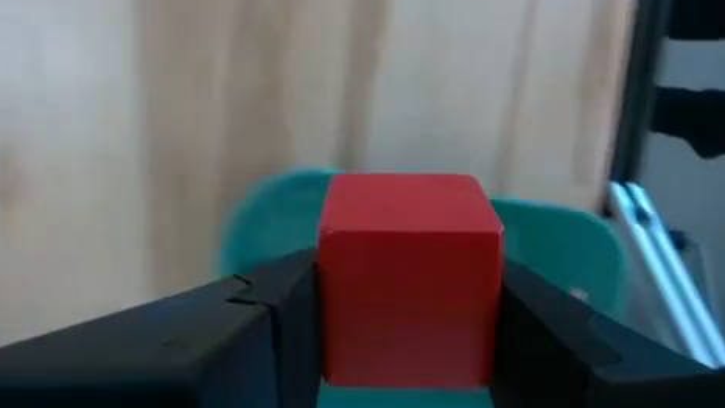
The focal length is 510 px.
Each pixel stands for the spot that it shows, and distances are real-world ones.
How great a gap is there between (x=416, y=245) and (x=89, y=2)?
0.175 meters

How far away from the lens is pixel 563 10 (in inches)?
9.66

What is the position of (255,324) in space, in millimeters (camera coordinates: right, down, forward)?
(-13, 15, 61)

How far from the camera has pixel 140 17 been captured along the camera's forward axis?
19.2 centimetres

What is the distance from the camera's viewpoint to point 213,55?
203mm

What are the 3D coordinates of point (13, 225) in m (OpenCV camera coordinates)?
(-0.137, 0.008, 0.194)

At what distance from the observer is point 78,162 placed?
19.6 centimetres

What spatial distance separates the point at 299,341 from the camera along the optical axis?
0.248 feet

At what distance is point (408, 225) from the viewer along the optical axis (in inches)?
3.32

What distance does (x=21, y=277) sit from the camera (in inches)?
7.81

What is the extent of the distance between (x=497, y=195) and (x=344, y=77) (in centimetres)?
9.8

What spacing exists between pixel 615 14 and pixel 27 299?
11.87 inches

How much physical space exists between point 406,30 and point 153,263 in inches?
5.93

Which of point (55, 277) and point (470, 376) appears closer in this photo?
point (470, 376)

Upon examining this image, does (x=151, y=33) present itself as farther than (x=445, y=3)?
No

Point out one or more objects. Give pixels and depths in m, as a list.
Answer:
- red cube block [408, 274]: 0.084 m

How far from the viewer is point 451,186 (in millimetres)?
101

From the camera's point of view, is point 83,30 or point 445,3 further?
point 445,3
